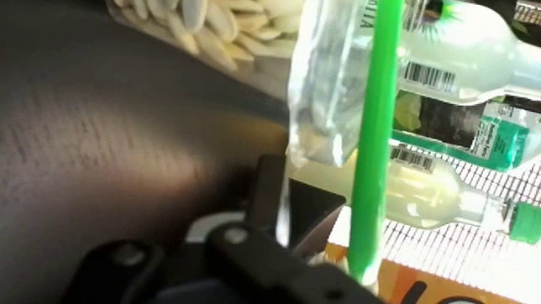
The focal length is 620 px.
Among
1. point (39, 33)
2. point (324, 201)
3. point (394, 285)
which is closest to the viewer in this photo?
point (39, 33)

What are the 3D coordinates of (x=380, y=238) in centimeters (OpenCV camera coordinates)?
(3.0, 2.3, 16.8)

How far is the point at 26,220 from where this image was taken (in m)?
0.161

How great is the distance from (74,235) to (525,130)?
0.587 metres

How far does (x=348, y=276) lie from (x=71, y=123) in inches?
3.81

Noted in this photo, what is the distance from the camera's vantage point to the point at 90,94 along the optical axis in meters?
0.169

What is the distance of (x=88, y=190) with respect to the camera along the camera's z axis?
0.184 metres

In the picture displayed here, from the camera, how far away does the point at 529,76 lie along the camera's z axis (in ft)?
0.868

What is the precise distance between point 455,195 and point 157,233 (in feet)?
0.639

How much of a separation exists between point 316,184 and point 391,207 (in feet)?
0.159

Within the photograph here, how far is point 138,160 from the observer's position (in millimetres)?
206

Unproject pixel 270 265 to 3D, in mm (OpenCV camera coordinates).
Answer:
(0, 19, 107)

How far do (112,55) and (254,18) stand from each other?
0.156ft

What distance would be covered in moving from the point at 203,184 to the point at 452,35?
12.6 centimetres

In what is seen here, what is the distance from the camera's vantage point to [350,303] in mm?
92

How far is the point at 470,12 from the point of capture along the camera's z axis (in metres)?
0.266

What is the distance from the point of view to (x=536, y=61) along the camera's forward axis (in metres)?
0.263

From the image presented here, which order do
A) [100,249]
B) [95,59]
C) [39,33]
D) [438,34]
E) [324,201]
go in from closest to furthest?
[100,249], [39,33], [95,59], [438,34], [324,201]

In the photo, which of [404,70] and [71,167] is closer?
[71,167]

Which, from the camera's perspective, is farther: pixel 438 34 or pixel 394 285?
pixel 394 285

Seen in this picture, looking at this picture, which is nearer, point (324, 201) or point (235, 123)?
point (235, 123)

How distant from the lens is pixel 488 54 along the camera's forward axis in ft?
0.865

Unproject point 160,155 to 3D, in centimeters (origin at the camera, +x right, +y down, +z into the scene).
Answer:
(-3.8, 0.1, 22.1)
